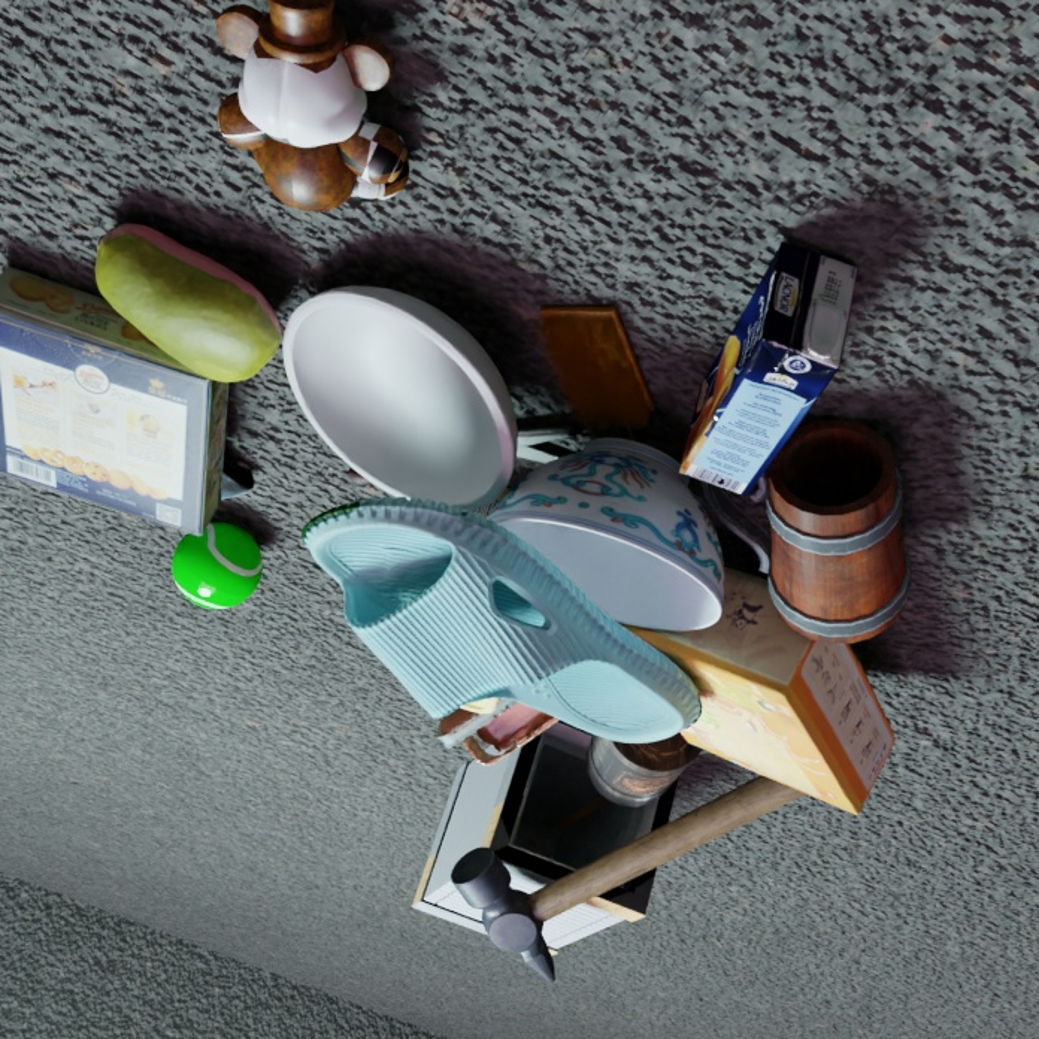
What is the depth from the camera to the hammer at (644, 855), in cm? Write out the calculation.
Edges: (524, 963), (771, 779)
Physical size across the line of sight ≈ 24.1 cm
Apparent size = sqrt((771 - 524)^2 + (963 - 779)^2) = 308 px
Focal length ≈ 1370 px
Depth = focal length * physical size / apparent size = 1370 * 24.1 / 308 = 107.2 cm
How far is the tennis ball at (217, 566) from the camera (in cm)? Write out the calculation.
Edges: (170, 566), (263, 566)
Physical size across the line of sight ≈ 6.9 cm
Apparent size = 263 - 170 = 93 px
Depth = focal length * physical size / apparent size = 1370 * 6.9 / 93 = 101.6 cm
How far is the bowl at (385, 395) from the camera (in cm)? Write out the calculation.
Edges: (299, 305), (508, 485)
Physical size across the line of sight ≈ 15.4 cm
Apparent size = sqrt((508 - 299)^2 + (485 - 305)^2) = 276 px
Depth = focal length * physical size / apparent size = 1370 * 15.4 / 276 = 76.4 cm
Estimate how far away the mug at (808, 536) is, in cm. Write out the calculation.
Edges: (782, 447), (892, 622)
Physical size across the line of sight ≈ 11.5 cm
Apparent size = sqrt((892 - 782)^2 + (622 - 447)^2) = 207 px
Depth = focal length * physical size / apparent size = 1370 * 11.5 / 207 = 76.1 cm
